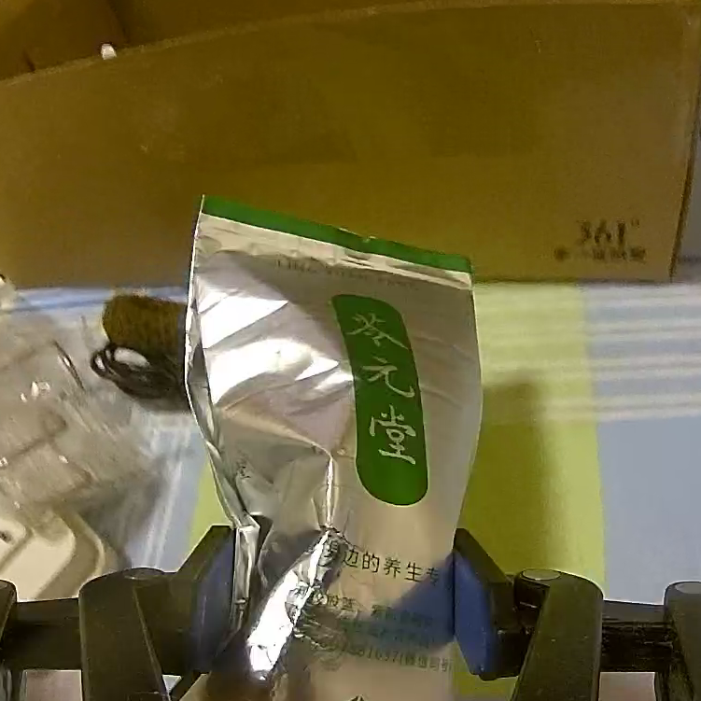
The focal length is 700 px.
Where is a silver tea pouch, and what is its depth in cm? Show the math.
Pixel: (330, 404)
Edge pixels: (212, 466), (470, 466)
Span in the image = 470 - 212 = 258 px
True span: about 5.0 cm
Distance = focal length * true span / span in the image = 700 * 5.0 / 258 = 13.6 cm
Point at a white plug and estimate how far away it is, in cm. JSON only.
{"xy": [14, 553], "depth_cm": 22.6}
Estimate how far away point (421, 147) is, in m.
0.229
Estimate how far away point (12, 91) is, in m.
0.230
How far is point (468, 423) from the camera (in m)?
0.137
